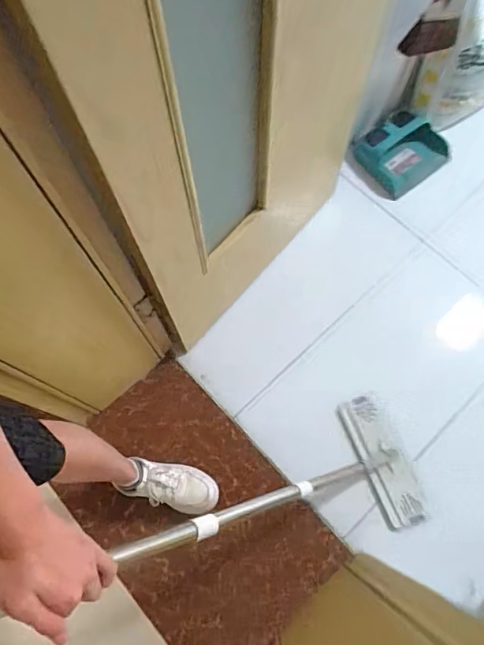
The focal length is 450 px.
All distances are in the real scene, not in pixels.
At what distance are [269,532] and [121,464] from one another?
41.2cm

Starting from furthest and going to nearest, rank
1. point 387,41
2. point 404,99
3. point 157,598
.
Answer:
point 404,99 > point 157,598 > point 387,41

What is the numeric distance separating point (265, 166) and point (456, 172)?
0.758m

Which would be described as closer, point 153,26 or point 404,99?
point 153,26

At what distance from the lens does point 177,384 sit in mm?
1193

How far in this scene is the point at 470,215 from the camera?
1260mm

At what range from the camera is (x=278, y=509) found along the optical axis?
109.0 cm

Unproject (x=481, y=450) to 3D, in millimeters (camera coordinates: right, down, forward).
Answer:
(574, 307, 1072)

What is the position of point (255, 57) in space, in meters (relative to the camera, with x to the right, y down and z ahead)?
(0.017, -0.353, 0.594)

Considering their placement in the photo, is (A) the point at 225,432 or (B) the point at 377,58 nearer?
(B) the point at 377,58

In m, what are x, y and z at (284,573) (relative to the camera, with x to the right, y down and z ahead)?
(0.099, 0.586, 1.043)

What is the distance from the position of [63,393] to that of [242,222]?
532 mm

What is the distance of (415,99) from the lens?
4.122 ft

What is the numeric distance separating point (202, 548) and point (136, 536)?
0.162 metres

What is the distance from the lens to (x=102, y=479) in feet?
2.983

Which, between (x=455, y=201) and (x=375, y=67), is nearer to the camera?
(x=375, y=67)

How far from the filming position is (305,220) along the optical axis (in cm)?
129.5

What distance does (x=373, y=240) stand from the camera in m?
1.294

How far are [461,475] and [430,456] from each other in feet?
0.259

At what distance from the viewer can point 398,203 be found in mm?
1271

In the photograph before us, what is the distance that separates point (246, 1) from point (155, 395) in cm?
91.5

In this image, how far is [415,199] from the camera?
126.8cm

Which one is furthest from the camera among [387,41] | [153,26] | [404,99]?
[404,99]
